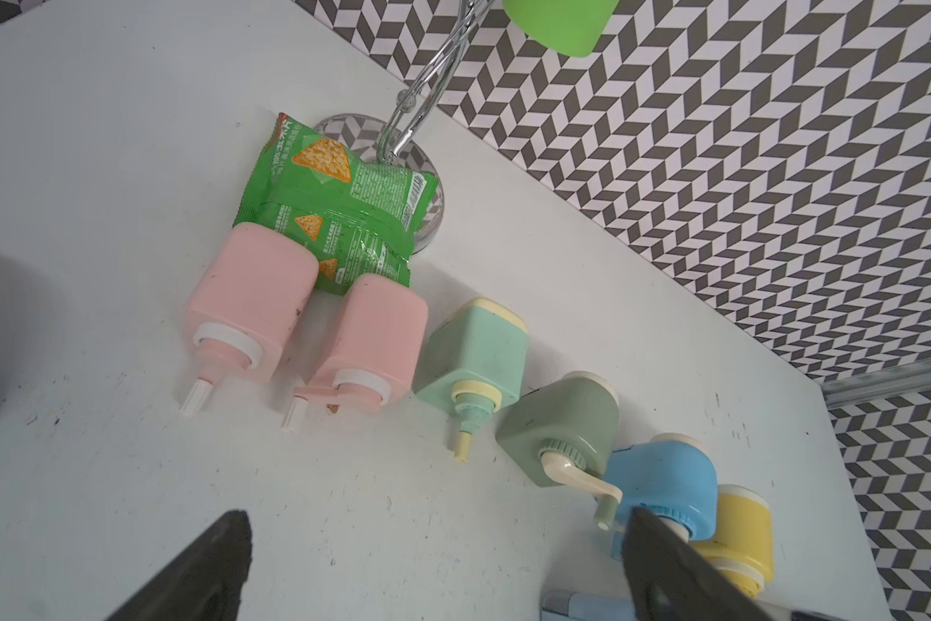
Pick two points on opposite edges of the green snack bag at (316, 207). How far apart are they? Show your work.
Real size ≈ 13.8 cm
Opposite edges: (249, 180), (415, 247)
Size in pixels = √((415 − 249)² + (247 − 180)²) = 179 px
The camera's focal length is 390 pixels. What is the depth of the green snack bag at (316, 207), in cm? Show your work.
Depth = focal length × real size ÷ size in pixels = 390 × 13.8 ÷ 179 = 30.1 cm
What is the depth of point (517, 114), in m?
0.498
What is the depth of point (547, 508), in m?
0.347
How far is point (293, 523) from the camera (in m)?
0.257
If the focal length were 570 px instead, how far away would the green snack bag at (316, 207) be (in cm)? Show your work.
Depth = focal length × real size ÷ size in pixels = 570 × 13.8 ÷ 179 = 43.9 cm
